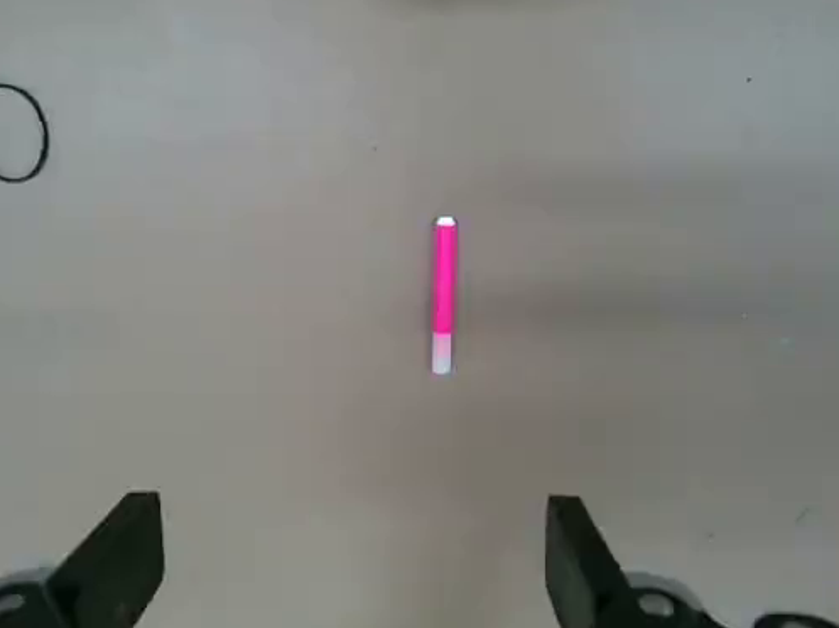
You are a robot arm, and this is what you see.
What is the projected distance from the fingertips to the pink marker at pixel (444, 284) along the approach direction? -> 39.1 centimeters
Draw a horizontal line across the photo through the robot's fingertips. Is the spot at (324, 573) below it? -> yes
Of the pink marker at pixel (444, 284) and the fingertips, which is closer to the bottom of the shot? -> the fingertips
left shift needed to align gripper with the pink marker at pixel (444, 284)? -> no
